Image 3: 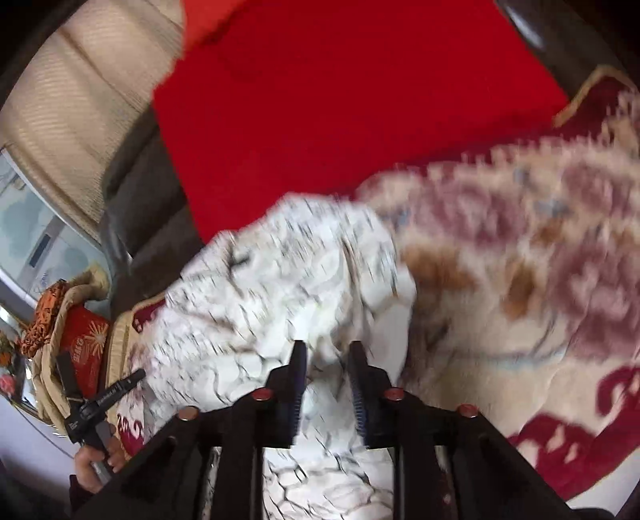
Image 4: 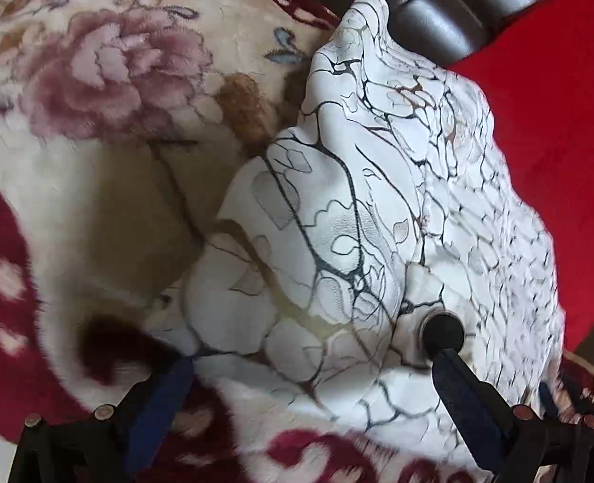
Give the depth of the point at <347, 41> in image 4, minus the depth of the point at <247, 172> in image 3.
-214 millimetres
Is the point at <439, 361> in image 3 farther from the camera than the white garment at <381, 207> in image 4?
yes
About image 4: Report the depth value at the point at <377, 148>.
roughly 139 millimetres
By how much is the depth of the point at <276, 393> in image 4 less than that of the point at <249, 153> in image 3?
251 millimetres
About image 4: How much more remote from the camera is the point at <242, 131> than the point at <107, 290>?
roughly 55 millimetres
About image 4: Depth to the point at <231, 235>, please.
roughly 106 millimetres
